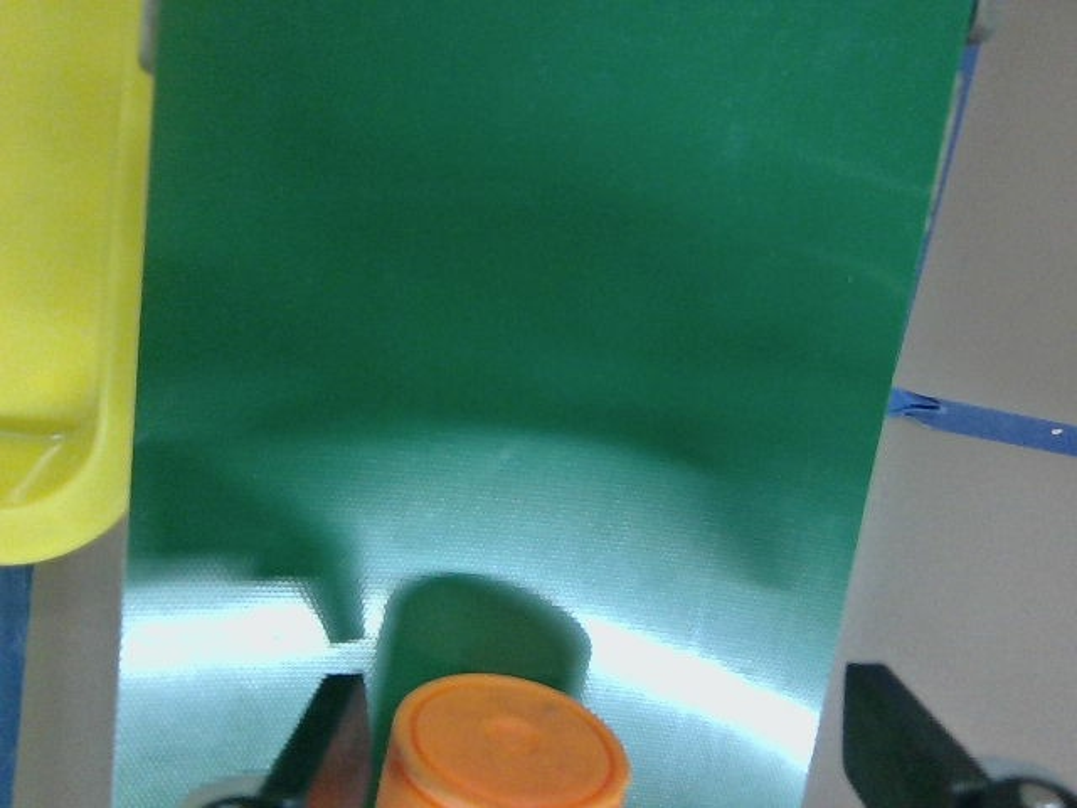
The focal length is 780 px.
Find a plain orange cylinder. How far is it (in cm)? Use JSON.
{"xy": [480, 739], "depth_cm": 14.5}
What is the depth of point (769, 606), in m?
0.171
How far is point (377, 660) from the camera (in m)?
0.160
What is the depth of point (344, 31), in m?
0.138
